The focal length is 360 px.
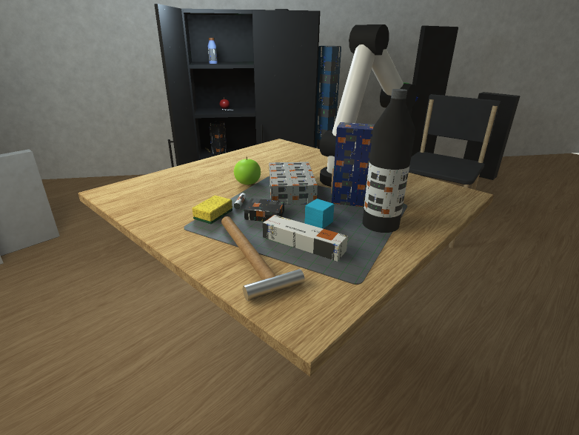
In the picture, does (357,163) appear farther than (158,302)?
No

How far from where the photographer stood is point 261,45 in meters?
1.906

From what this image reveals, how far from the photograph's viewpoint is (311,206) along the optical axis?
85.0 centimetres

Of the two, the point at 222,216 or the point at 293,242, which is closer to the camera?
the point at 293,242

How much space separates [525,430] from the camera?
1.251m

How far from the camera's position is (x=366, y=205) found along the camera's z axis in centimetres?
84.8

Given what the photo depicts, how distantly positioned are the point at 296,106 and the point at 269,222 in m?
1.441

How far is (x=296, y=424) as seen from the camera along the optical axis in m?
1.257

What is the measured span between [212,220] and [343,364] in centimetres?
94.7

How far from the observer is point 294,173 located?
1034mm

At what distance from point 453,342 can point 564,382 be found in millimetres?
406

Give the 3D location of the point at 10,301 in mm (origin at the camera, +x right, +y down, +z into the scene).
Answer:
(-1400, 420, 1806)

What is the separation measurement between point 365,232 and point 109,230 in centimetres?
212.9

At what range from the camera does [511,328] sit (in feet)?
5.506

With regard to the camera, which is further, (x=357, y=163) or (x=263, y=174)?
(x=263, y=174)

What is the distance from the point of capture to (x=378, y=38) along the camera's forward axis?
0.987 metres

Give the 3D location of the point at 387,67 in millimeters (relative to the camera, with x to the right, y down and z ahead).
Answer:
(284, -435, 1045)
